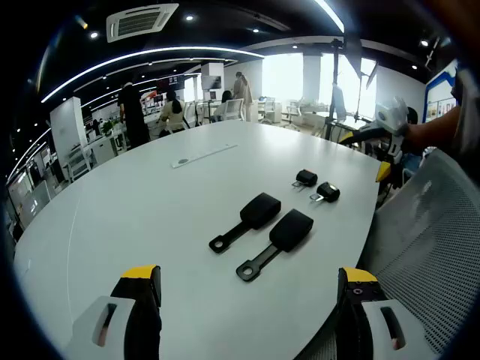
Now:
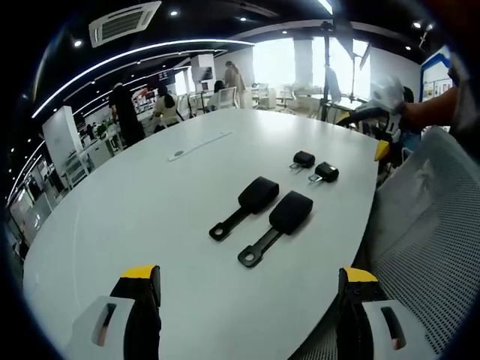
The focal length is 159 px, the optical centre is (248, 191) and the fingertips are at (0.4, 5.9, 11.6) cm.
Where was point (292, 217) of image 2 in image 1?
[292, 234]
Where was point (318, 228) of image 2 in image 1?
[317, 246]
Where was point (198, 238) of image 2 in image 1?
[197, 248]
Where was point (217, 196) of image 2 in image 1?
[219, 208]
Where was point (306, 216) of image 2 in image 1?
[305, 234]
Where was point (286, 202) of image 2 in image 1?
[287, 219]
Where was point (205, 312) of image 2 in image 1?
[200, 321]
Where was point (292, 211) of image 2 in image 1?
[292, 229]
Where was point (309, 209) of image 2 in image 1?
[309, 228]
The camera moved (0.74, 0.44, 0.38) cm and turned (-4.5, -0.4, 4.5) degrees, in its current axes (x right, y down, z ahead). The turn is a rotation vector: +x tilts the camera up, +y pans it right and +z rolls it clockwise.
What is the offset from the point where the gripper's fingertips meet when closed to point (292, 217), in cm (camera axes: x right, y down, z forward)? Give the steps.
Match in image 1: (292, 234)
Lens distortion: small
Without the rotation = (292, 234) rotated by (4.5, 0.4, -4.5) degrees = (295, 217)
Parallax in x = 295 − 292 = 3 px, too small to triangulate
Estimated depth ≈ 23.5 cm
Right of the camera ≈ 6.8 cm
Down from the camera ≈ 3.9 cm
From the fingertips = (right, down, depth) − fingertips = (6.8, 3.9, 23.5) − (0.4, 5.9, 11.6) = (6.4, -2.0, 11.9) cm
Between the fingers? no
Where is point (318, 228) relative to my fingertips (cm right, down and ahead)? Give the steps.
Match in image 1: (317, 246)
Lens distortion: too large to triangulate
Estimated depth ≈ 24.2 cm
Right of the camera ≈ 11.7 cm
Down from the camera ≈ 6.1 cm
From the fingertips = (right, down, depth) − fingertips = (11.7, 6.1, 24.2) − (0.4, 5.9, 11.6) = (11.3, 0.2, 12.6) cm
Between the fingers? no
